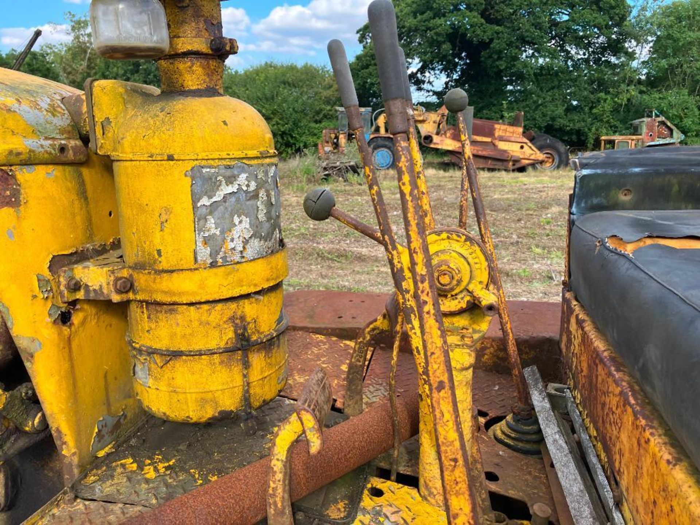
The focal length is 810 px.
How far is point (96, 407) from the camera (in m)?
1.674
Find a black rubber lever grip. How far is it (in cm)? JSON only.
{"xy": [342, 73], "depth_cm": 139.7}
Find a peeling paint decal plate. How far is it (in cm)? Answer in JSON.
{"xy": [235, 212], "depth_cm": 155.7}
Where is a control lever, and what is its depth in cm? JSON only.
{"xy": [470, 183], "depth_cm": 179.1}
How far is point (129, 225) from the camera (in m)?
1.552
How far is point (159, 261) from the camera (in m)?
1.544
